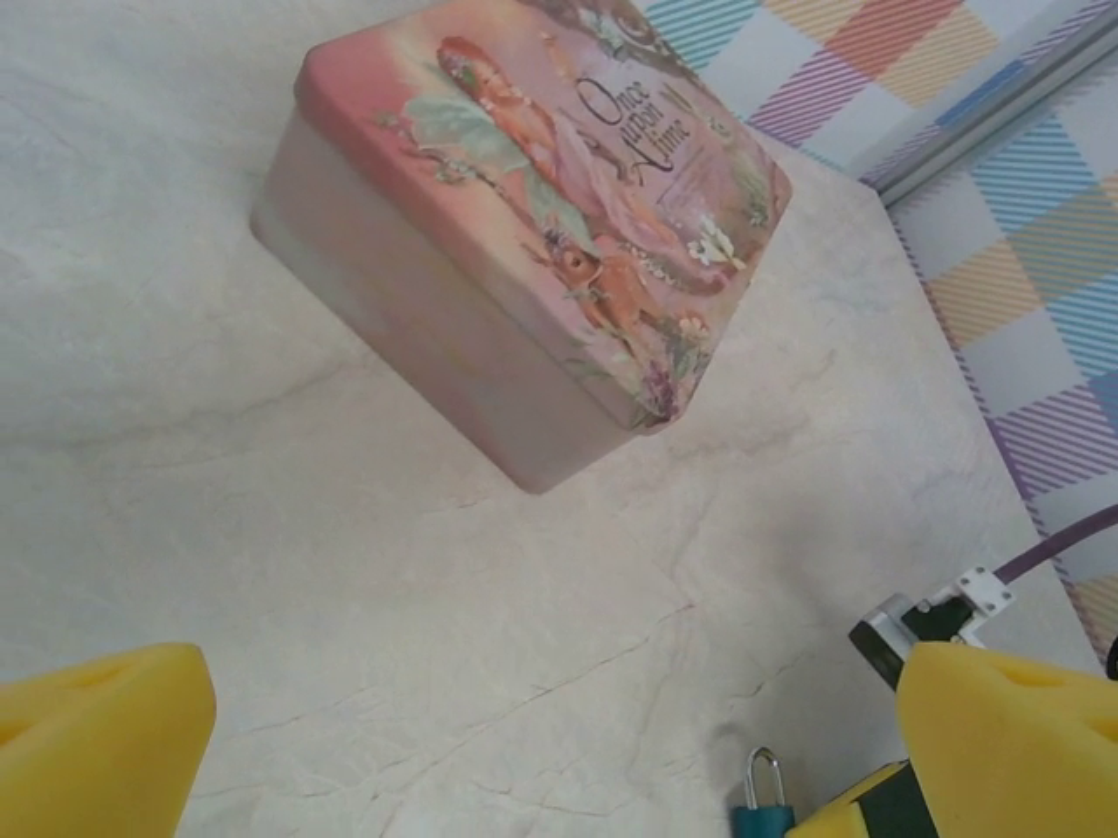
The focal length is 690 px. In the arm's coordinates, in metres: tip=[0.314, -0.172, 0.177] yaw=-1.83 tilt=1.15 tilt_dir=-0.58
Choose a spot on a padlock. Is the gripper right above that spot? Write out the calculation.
Padlock: at (764, 805)
Where the gripper would land: (243, 786)
Offset right in the picture ≈ 0.226 m
Offset up in the picture ≈ 0.004 m
Picture right, in the arm's axes = (cos(yaw), sin(yaw)) = (cos(-1.83), sin(-1.83)) = (-0.256, -0.967)
Picture up, in the arm's axes = (-sin(yaw), cos(yaw)) = (0.967, -0.256)
Move = offset right · picture right + offset up · picture up = 0.226 · (-0.256, -0.967) + 0.004 · (0.967, -0.256) = (-0.054, -0.220) m
New position = tip + move = (0.314, -0.172) + (-0.054, -0.220) = (0.260, -0.392) m
Length of the move = √((-0.054)² + (-0.220)²) = 0.227 m
Lined up (within 0.02 m)? 0.227 ≥ 0.02, so no
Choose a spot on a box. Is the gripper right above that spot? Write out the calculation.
Box: at (526, 229)
Where the gripper would land: (243, 786)
Offset right in the picture ≈ 0.033 m
Offset up in the picture ≈ 0.171 m
Picture right, in the arm's axes = (cos(yaw), sin(yaw)) = (cos(-1.83), sin(-1.83)) = (-0.256, -0.967)
Picture up, in the arm's axes = (-sin(yaw), cos(yaw)) = (0.967, -0.256)
Move = offset right · picture right + offset up · picture up = 0.033 · (-0.256, -0.967) + 0.171 · (0.967, -0.256) = (0.157, -0.076) m
New position = tip + move = (0.314, -0.172) + (0.157, -0.076) = (0.471, -0.248) m
Length of the move = √(0.157² + (-0.076)²) = 0.174 m
Lined up (within 0.02 m)? 0.174 ≥ 0.02, so no
